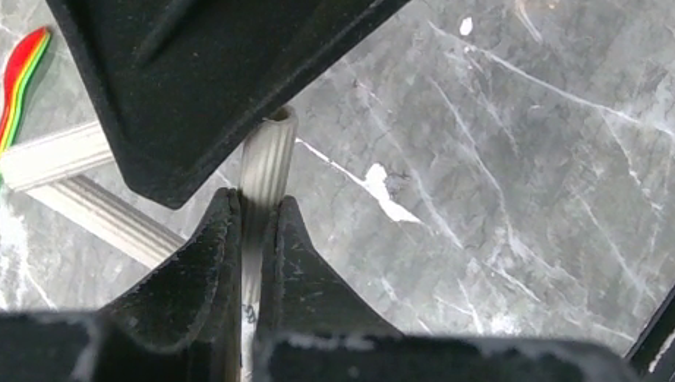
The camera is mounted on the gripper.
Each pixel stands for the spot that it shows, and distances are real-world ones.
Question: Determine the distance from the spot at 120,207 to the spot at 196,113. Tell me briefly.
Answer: Roughly 2 in.

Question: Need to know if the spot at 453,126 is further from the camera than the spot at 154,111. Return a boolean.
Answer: True

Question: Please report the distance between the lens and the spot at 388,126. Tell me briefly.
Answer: Estimated at 11 in.

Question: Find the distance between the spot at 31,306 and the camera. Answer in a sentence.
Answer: I'd say 12 in.

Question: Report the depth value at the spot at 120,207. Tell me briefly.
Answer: 6 in from the camera.

